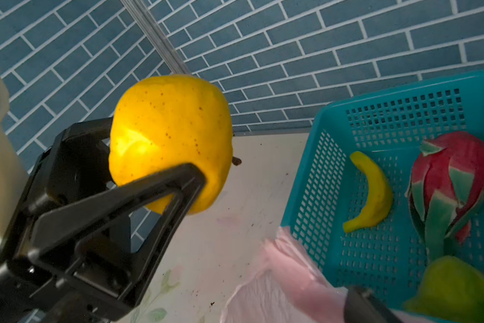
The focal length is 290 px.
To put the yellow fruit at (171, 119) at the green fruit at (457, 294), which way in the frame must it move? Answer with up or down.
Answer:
Down
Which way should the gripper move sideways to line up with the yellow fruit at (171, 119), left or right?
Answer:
Left
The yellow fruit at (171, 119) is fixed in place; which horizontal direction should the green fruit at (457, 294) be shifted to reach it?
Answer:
Left
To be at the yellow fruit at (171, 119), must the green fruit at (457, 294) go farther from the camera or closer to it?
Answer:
Closer
